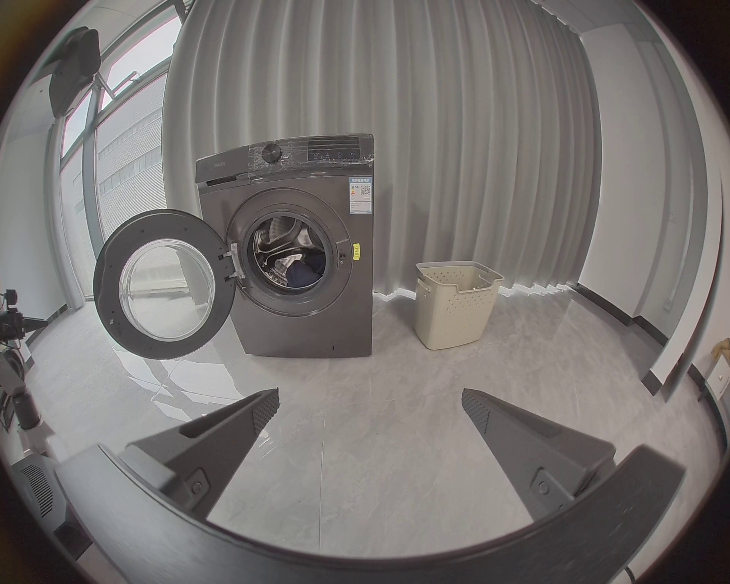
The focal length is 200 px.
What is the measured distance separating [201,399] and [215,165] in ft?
2.800

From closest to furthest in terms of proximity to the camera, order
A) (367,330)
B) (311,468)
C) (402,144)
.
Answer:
(311,468), (367,330), (402,144)

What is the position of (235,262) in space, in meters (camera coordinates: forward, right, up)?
(0.614, -0.459, 0.103)

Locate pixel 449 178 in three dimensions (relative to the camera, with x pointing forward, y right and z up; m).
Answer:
(1.028, 0.503, 0.674)

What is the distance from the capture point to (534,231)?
3.871ft

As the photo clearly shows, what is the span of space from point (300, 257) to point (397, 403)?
27.83 inches

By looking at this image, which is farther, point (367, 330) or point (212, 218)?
point (367, 330)

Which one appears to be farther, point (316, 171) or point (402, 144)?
point (402, 144)

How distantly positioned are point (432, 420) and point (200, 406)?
2.833ft

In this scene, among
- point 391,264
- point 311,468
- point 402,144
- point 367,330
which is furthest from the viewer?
point 391,264

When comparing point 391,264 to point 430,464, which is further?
point 391,264

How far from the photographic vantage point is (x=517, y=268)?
131.2 cm

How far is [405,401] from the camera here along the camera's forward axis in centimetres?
64.6

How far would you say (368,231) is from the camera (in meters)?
0.597

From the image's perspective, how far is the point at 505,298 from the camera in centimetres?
131.8

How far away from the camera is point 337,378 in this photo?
74.6cm

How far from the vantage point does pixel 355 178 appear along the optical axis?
52.3cm

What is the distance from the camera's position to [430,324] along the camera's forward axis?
82.3 cm

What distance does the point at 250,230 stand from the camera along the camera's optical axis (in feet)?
1.880

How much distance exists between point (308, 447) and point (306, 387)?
240mm

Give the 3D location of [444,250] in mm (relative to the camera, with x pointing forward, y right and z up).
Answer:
(1217, 511, 266)

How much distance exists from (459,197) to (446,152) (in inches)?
10.98

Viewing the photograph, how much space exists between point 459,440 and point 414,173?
4.219 ft
